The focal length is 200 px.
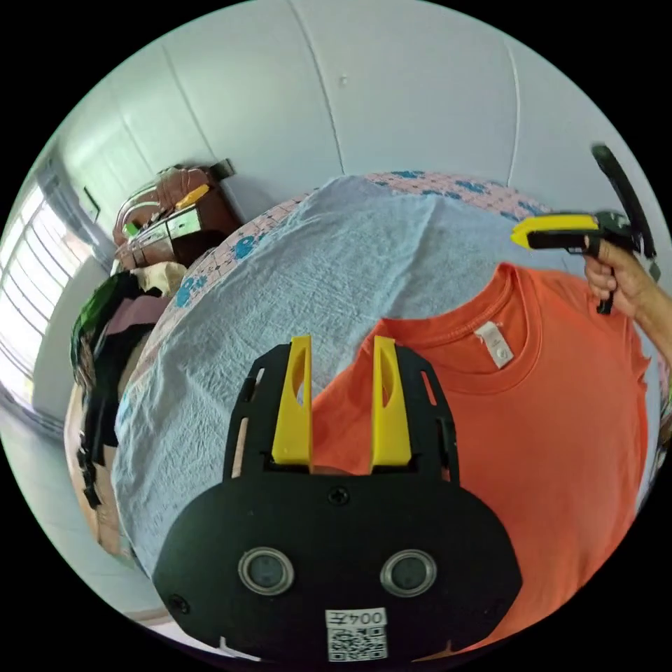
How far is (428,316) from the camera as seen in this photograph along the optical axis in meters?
0.250

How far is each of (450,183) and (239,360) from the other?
0.780 metres

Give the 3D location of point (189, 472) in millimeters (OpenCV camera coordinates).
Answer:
(-219, 191, 200)

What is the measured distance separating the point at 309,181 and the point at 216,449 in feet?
3.392

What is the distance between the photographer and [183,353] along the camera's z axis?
0.279m

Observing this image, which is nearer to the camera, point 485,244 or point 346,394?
point 346,394

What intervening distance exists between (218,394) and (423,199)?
60.9cm

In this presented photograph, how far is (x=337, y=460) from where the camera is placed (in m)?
0.183

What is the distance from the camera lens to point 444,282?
0.893 feet

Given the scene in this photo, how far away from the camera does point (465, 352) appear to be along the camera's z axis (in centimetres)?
21.8

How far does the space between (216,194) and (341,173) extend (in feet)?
2.350

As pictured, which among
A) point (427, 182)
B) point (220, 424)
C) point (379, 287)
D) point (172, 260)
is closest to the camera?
point (220, 424)

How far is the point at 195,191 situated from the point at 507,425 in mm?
1443

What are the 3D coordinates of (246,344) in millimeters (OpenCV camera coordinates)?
(-141, 3, 283)

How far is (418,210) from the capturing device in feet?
1.238

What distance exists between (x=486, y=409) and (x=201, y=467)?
0.375m

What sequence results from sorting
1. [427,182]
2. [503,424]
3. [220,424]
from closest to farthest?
[503,424] < [220,424] < [427,182]

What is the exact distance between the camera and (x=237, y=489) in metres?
0.045

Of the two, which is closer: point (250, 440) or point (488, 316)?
point (250, 440)

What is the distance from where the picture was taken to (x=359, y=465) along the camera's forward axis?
0.178 metres

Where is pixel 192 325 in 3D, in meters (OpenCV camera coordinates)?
(-0.264, -0.031, 0.299)

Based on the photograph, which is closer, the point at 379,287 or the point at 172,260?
the point at 379,287

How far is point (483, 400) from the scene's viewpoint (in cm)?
18.7
